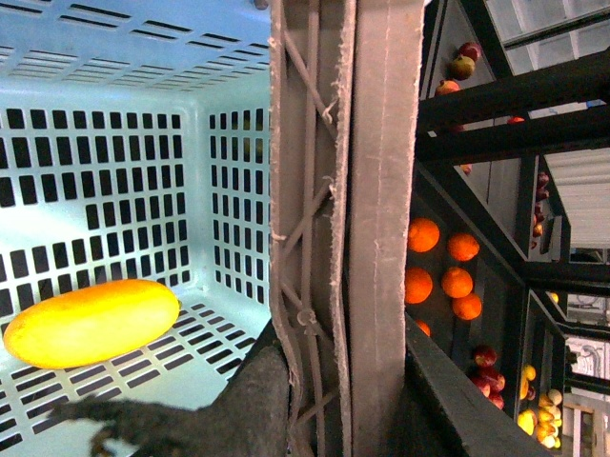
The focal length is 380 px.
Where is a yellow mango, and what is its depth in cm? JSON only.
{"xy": [91, 321], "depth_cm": 27.8}
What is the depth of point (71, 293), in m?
0.29
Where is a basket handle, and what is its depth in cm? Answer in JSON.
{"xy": [221, 69], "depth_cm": 26.2}
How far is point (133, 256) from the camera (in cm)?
34.6
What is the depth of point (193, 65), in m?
0.25
